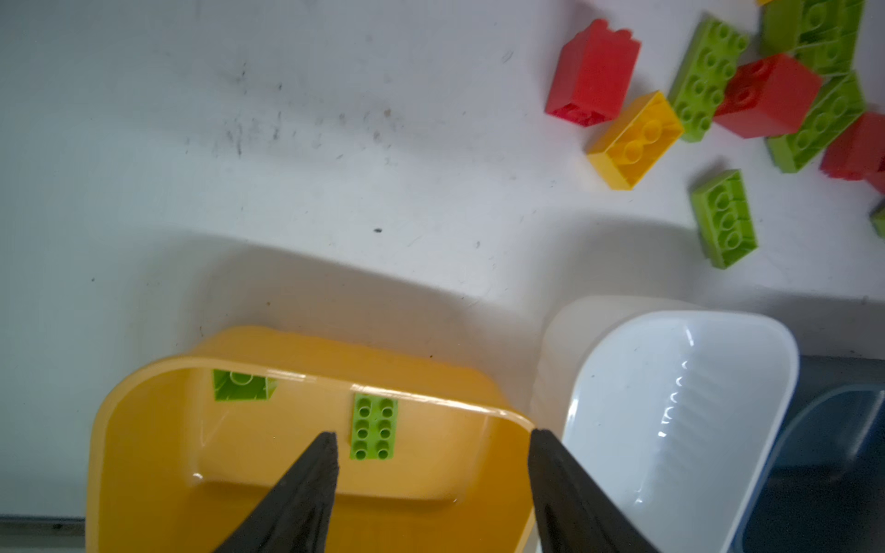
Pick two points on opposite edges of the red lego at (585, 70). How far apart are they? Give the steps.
True size ≈ 4.2 cm
Opposite edges: (558, 62), (628, 84)
Size in pixels = sqrt((628 - 558)^2 + (84 - 62)^2) = 73 px
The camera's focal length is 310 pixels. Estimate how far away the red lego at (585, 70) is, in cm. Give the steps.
Distance from the camera = focal length * true size / size in pixels = 310 * 4.2 / 73 = 17.8 cm
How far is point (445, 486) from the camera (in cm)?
25.7
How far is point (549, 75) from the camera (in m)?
0.198
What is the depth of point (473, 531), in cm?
23.5
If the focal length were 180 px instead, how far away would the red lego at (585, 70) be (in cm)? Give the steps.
Distance from the camera = focal length * true size / size in pixels = 180 * 4.2 / 73 = 10.4 cm
